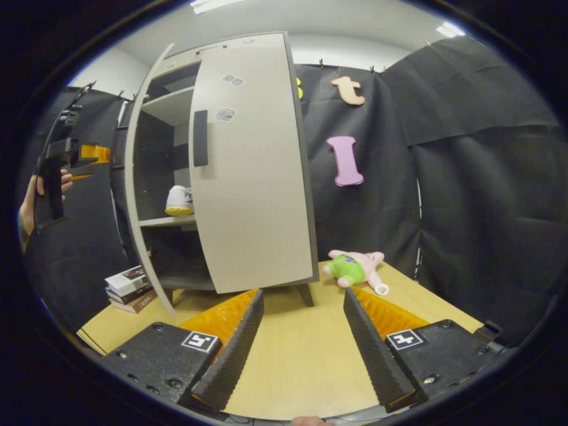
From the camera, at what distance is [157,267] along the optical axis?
475 mm

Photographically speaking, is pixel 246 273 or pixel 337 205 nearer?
pixel 246 273

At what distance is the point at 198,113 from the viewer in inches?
12.79

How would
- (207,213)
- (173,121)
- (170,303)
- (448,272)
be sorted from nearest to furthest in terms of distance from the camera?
(207,213), (170,303), (173,121), (448,272)

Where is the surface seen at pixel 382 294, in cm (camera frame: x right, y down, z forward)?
(31.9, 30.3, 50.6)

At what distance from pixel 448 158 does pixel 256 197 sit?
3.082ft

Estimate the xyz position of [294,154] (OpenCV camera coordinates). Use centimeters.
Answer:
(2.3, -16.0, 43.2)

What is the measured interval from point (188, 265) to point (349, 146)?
0.952m

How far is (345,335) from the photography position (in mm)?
329

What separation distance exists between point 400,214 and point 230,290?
98.6 centimetres

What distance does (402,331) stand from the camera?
67 millimetres

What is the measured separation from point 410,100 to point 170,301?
1568 millimetres

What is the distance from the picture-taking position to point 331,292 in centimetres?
53.5

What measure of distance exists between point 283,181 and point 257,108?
21.8cm

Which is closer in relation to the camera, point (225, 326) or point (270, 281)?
point (225, 326)

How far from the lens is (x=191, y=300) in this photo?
1.724 feet

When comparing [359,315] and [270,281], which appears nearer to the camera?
[359,315]

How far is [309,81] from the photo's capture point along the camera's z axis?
0.889 m

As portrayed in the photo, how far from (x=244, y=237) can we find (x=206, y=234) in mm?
89

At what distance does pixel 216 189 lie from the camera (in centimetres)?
39.2

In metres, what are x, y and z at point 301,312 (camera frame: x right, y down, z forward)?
(0.043, 0.307, 0.448)

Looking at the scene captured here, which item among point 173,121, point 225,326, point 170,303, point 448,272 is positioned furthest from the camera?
point 448,272

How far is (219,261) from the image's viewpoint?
1.353ft
